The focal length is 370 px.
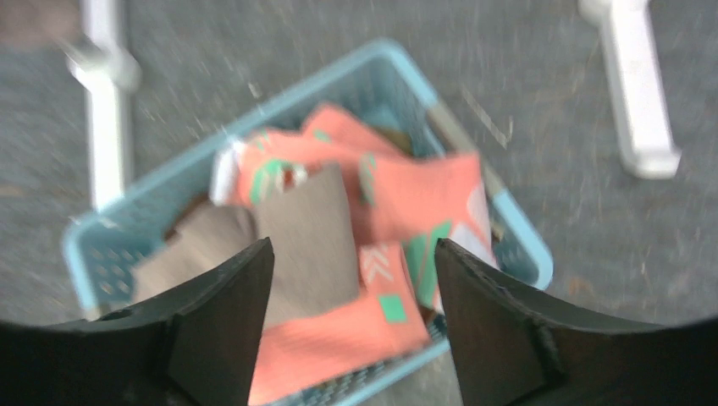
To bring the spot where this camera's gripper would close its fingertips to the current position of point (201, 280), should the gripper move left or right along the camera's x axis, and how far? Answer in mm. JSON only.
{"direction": "left", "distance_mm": 41}

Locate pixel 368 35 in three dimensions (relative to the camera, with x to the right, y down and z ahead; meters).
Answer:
(0.012, -0.177, 0.381)

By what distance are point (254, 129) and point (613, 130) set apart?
31.4 centimetres

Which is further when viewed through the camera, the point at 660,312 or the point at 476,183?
the point at 660,312

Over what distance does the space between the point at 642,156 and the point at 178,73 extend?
0.455 metres

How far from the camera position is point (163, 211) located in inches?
12.32

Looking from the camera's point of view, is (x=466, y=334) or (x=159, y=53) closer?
(x=466, y=334)

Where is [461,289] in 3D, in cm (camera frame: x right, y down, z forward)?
(3.2, 2.7, 11.4)

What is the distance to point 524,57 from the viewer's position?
354mm

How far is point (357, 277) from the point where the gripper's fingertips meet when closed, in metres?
0.075

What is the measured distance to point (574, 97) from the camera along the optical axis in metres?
0.339

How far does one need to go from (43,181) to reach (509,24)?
20.27 inches

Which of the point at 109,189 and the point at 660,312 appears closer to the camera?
the point at 660,312

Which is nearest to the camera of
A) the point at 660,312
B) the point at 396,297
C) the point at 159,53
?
the point at 396,297

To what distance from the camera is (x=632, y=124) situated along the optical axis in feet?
1.005

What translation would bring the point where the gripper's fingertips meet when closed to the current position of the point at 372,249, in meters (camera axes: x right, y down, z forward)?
(0.011, 0.011, 0.072)

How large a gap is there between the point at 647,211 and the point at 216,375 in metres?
0.358

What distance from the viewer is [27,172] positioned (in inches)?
15.56

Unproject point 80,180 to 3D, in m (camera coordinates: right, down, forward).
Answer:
(-0.294, -0.025, 0.385)

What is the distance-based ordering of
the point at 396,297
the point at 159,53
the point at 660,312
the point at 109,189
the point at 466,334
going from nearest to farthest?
the point at 466,334 < the point at 396,297 < the point at 660,312 < the point at 109,189 < the point at 159,53

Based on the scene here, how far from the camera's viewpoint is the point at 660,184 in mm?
312

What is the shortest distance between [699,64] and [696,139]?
0.074 meters

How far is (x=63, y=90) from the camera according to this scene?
0.415 metres

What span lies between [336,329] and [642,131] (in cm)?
29.6

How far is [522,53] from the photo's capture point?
35.5 centimetres

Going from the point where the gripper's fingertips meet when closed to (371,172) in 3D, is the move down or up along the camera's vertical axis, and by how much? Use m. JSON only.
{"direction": "up", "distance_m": 0.037}

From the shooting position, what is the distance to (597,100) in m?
0.336
